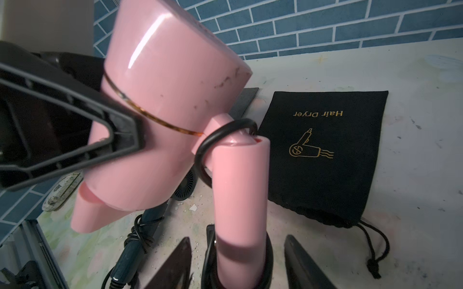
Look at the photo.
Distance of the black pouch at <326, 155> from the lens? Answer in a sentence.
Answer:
The black pouch at <326, 155> is at a depth of 27.4cm.
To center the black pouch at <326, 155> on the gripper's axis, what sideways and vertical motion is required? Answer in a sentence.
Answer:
The sideways and vertical offset from the gripper's axis to the black pouch at <326, 155> is 15.4cm right and 4.2cm down.
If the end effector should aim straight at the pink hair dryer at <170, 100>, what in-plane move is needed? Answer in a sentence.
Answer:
To center the pink hair dryer at <170, 100> on the tool axis, the gripper moves 2.7cm left and 7.5cm up.
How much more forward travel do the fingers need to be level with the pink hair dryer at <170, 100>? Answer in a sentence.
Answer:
To be level with the pink hair dryer at <170, 100>, the gripper must still advance 0.6cm.
